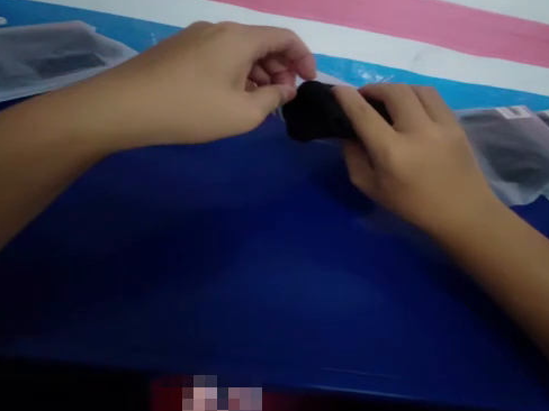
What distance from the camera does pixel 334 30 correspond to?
0.390 m

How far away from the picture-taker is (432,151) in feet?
0.664

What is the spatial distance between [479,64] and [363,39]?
16.8 cm

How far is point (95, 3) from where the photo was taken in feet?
1.201

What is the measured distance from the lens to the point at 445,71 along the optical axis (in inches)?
16.50

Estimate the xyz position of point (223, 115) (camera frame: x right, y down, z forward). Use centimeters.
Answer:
(-2.6, -5.9, 17.0)

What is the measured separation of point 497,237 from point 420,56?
0.348 m

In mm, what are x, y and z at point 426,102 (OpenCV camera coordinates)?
(97, -85, 204)

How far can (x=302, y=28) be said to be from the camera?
389mm

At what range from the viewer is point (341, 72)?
449mm

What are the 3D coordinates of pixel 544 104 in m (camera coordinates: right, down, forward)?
(0.394, -0.184, 0.444)

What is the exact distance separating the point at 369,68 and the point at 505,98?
8.32 inches

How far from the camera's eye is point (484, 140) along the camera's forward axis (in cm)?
36.1

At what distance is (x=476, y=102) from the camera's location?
1.514 ft

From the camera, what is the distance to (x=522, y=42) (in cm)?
36.2
